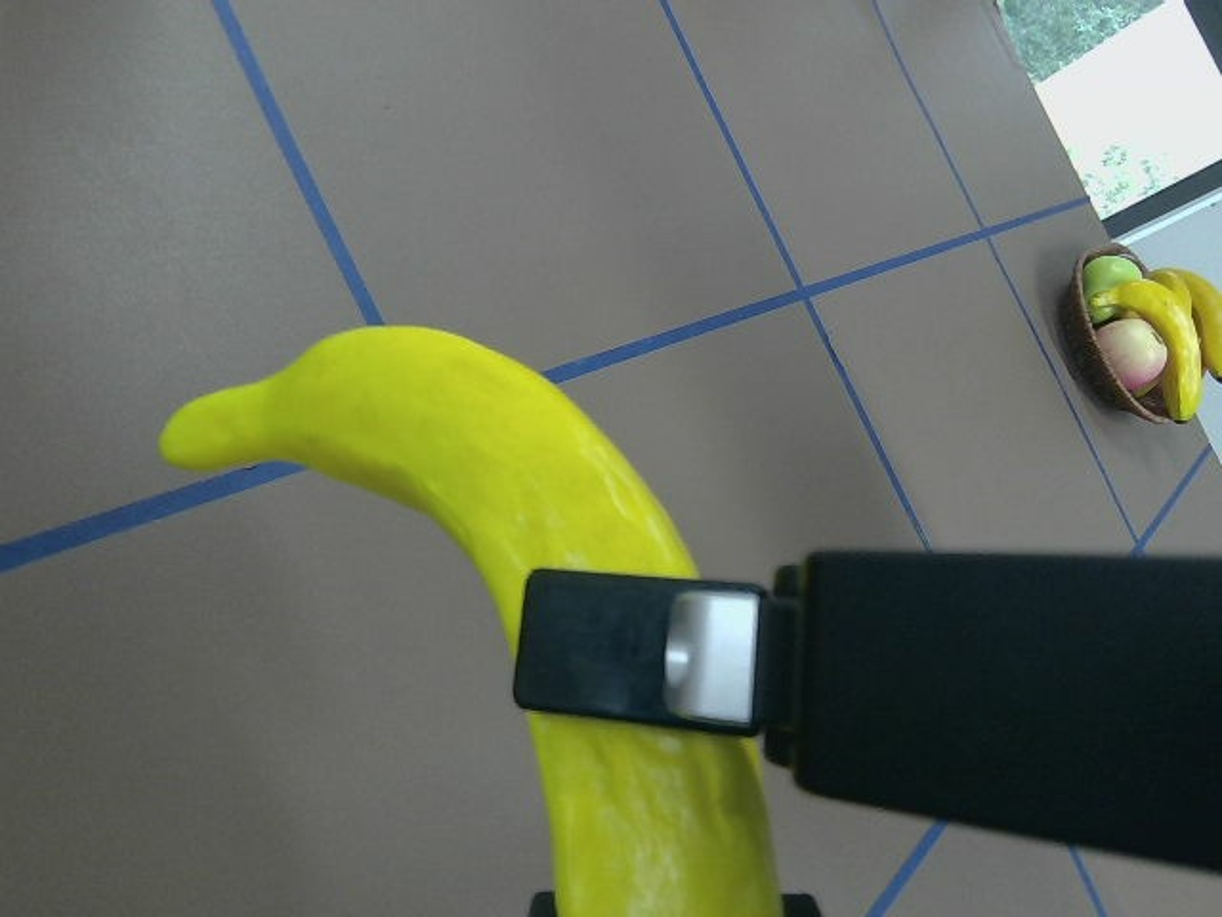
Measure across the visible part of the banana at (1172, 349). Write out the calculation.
Real size ≈ 16.1 cm
Opposite edges: (1127, 283), (1202, 394)
Apparent size = √((1202 − 1127)² + (394 − 283)²) = 134 px
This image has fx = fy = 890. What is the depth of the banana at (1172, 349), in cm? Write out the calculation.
Distance = focal length × real size ÷ apparent size = 890 × 16.1 ÷ 134 = 106.9 cm
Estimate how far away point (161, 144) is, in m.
0.435
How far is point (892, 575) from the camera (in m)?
0.109
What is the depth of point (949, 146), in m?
1.032
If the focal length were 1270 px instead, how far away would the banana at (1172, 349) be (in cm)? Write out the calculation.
Distance = focal length × real size ÷ apparent size = 1270 × 16.1 ÷ 134 = 152.6 cm
